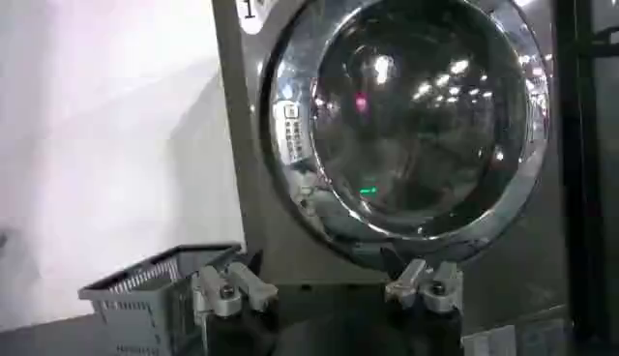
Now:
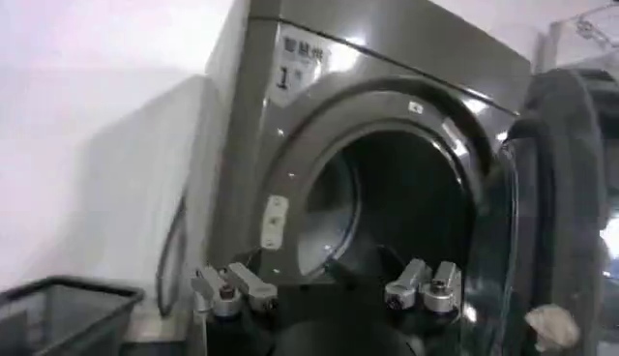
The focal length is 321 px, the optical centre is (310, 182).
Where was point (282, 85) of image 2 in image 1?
[250, 16]
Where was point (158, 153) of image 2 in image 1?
[219, 132]
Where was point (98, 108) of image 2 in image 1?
[165, 111]
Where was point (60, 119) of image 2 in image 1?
[143, 129]
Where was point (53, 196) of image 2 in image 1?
[158, 188]
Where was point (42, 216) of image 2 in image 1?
[156, 205]
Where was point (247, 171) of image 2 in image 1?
[245, 100]
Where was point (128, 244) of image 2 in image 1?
[220, 211]
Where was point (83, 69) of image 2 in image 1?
[145, 84]
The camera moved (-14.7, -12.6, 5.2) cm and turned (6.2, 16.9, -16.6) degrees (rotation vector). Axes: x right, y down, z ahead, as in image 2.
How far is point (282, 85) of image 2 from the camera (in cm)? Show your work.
Match in image 1: (250, 16)
Lens distortion: small
Without the rotation = (250, 16) rotated by (-6.2, -16.9, 16.6) degrees = (200, 23)
Disparity in x = 200 - 282 = -82 px
Pixels from centre = 200 - 310 = -110 px
Depth = (focal length * move right - pixels from centre * move ahead) / disparity = (321 * (-14.7) - (-110) * 5.2) / (-82) = (-4718.7 - (-572)) / (-82) = -4146.7 / (-82) = 50.6 cm
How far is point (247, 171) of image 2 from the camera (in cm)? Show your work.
Match in image 1: (245, 100)
Lens distortion: small
Without the rotation = (245, 100) rotated by (-6.2, -16.9, 16.6) degrees = (166, 99)
Disparity in x = 166 - 247 = -81 px
Pixels from centre = 166 - 310 = -144 px
Depth = (focal length * move right - pixels from centre * move ahead) / disparity = (321 * (-14.7) - (-144) * 5.2) / (-81) = (-4718.7 - (-748.8)) / (-81) = -3969.9 / (-81) = 49.0 cm
